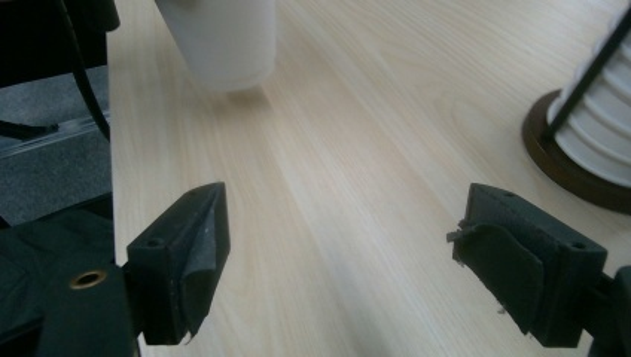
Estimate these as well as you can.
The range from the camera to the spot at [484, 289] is 16.5 cm.
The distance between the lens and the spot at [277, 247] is 18.4 cm.
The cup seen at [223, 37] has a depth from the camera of 20.9 cm.
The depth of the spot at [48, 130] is 108.3 cm.
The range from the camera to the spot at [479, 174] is 21.0 cm.
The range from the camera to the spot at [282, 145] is 23.3 cm.
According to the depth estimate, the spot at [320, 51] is 30.6 cm from the camera.
